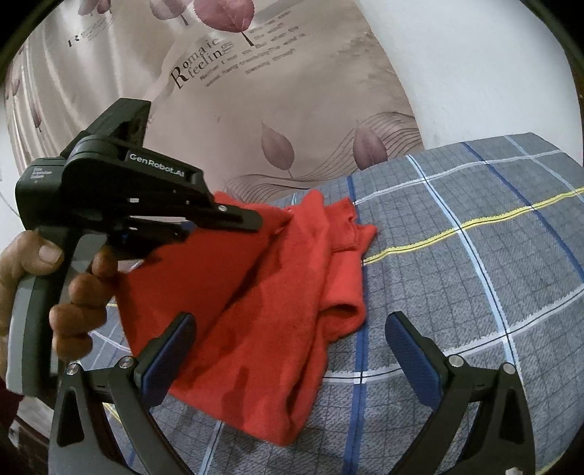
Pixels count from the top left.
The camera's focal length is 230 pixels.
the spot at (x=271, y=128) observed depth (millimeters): 325
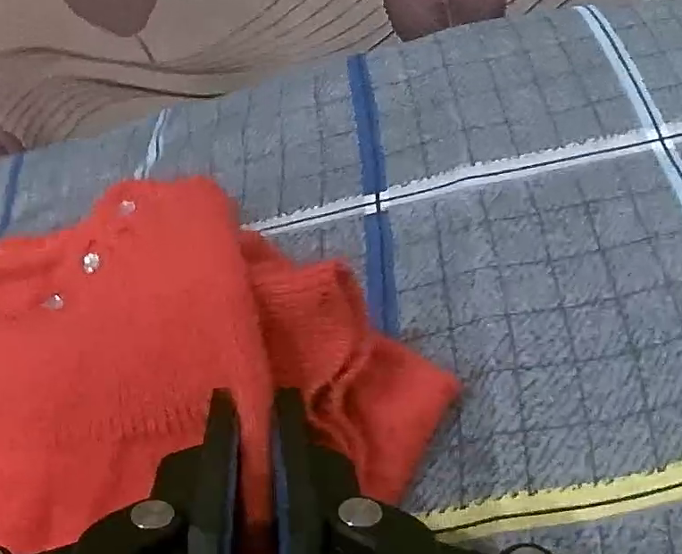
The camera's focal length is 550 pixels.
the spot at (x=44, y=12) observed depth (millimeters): 218
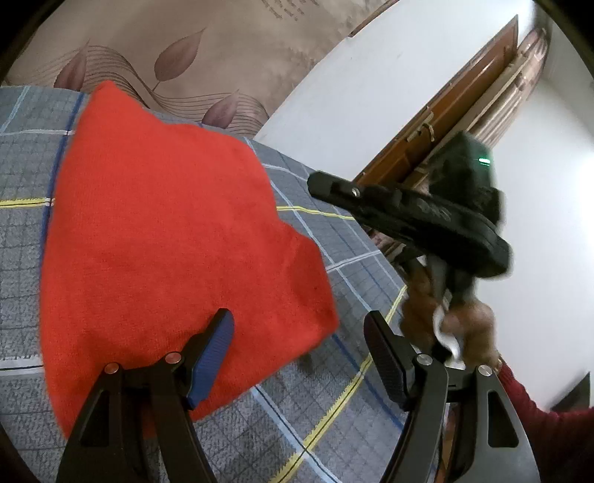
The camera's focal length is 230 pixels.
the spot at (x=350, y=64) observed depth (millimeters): 366
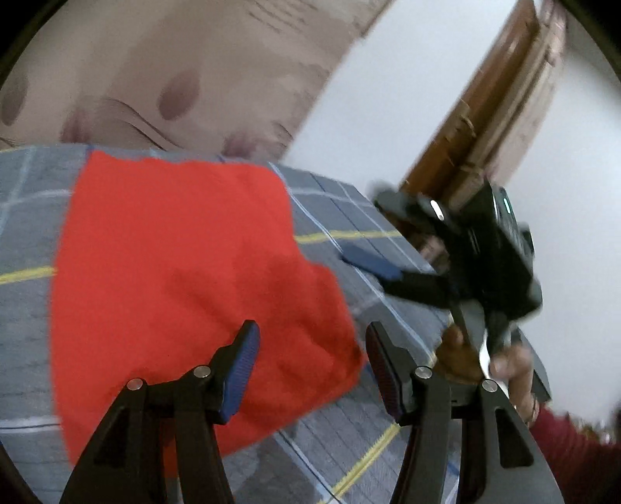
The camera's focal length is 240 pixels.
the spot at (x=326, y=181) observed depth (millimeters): 512
